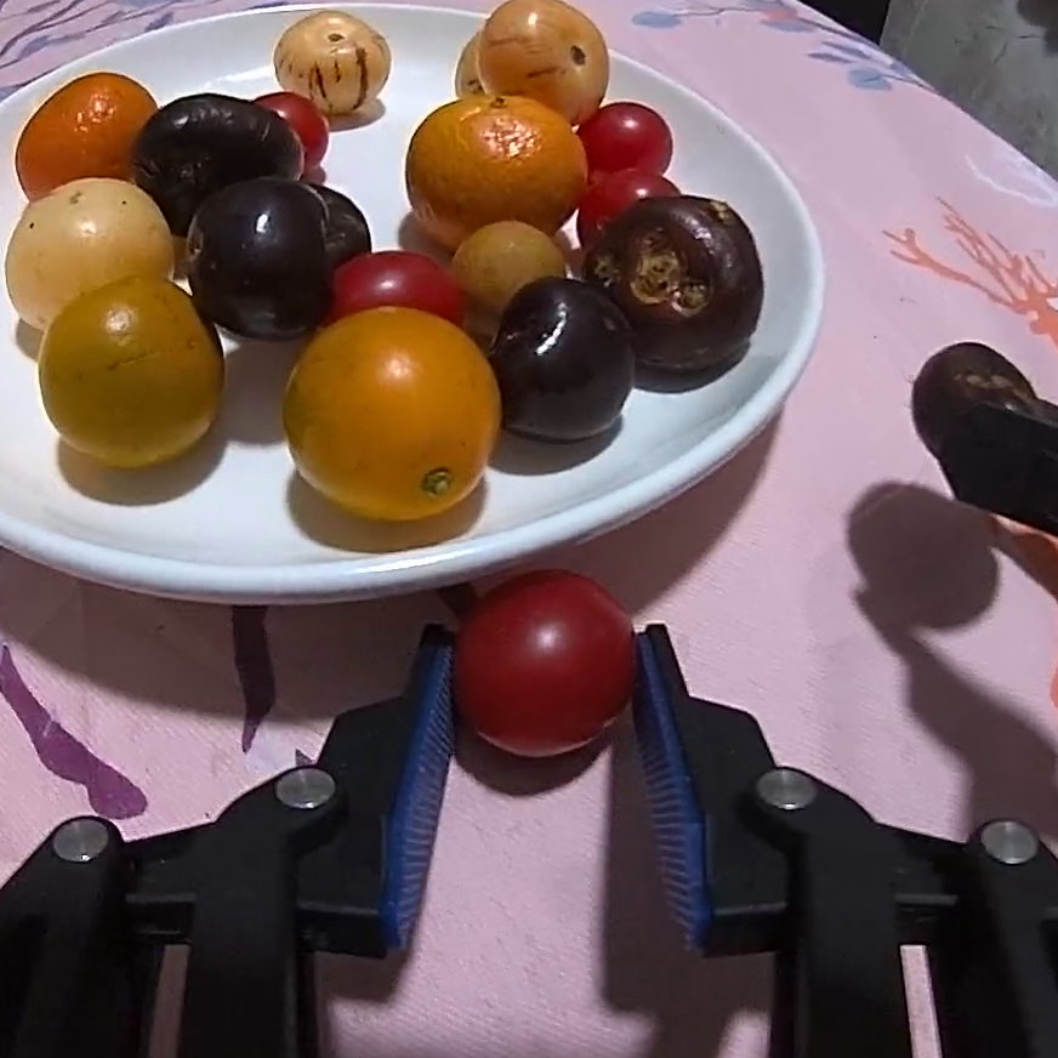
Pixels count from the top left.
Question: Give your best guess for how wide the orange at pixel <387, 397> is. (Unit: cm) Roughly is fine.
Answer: 4 cm

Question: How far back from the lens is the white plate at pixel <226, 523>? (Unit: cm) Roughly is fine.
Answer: 13 cm

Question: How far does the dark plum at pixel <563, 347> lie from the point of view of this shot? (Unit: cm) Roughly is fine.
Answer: 14 cm

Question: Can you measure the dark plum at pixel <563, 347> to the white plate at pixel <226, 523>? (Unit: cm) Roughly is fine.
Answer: 7 cm

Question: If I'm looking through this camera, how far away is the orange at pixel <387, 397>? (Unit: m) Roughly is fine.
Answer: 0.11 m

